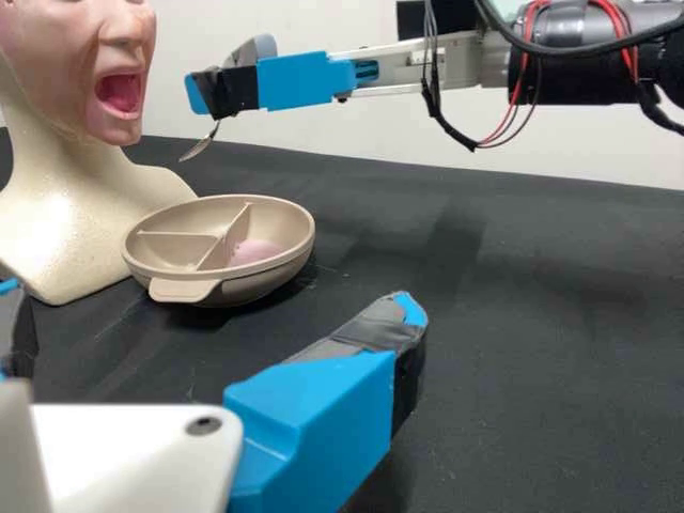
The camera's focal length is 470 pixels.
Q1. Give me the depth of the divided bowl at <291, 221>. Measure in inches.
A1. 18.9 inches

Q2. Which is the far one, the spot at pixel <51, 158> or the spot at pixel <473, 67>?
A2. the spot at pixel <51, 158>

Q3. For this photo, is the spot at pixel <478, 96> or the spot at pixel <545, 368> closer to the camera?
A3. the spot at pixel <545, 368>

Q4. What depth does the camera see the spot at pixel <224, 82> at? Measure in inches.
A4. 13.6 inches

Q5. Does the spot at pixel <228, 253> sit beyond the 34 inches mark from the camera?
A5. no

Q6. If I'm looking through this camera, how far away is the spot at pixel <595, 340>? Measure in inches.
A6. 14.1 inches

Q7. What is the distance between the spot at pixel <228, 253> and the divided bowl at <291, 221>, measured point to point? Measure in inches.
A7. 2.9 inches

